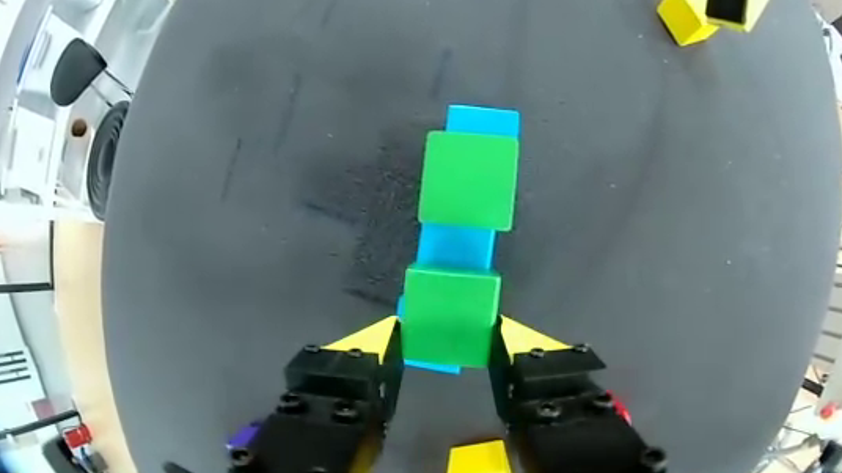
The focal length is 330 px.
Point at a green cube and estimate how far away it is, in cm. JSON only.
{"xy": [470, 168], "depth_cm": 10.6}
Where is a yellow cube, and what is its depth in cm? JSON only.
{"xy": [684, 7], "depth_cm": 13.6}
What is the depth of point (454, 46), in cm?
17.3
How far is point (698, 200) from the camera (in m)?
0.152
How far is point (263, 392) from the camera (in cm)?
16.6
